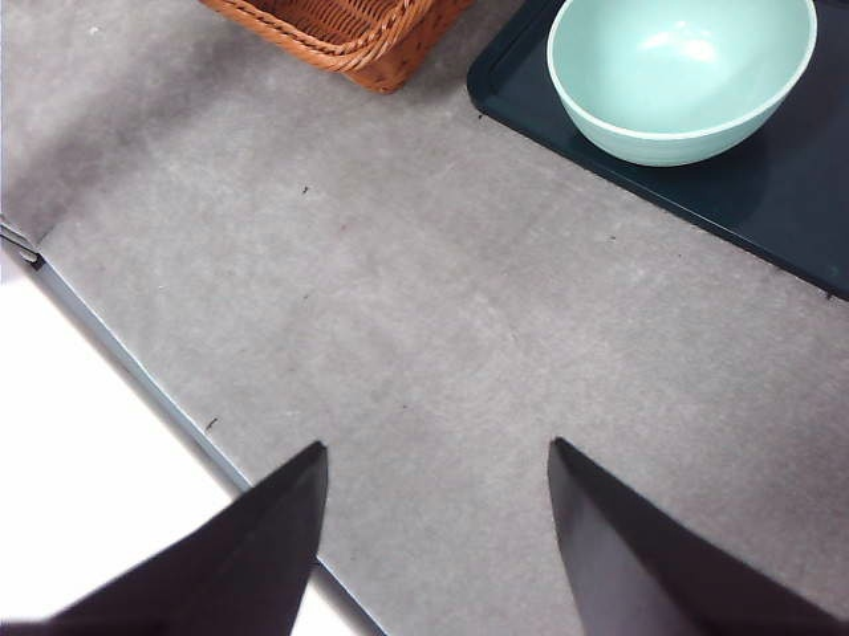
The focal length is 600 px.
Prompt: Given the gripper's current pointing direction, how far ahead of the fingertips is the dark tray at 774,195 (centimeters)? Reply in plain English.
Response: Looking down the gripper's axis, the fingertips are behind the dark tray at 774,195 by 20.0 cm.

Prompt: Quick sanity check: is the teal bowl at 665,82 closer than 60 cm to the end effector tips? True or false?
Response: True

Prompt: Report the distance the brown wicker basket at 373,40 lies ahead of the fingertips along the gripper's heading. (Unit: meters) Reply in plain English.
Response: Moving straight along its axis, the tool tip reaches the level of the brown wicker basket at 373,40 after 0.264 m.

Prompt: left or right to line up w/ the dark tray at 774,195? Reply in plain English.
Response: Relative to my fingers, the dark tray at 774,195 is on my right.

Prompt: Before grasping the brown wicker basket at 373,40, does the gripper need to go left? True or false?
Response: True

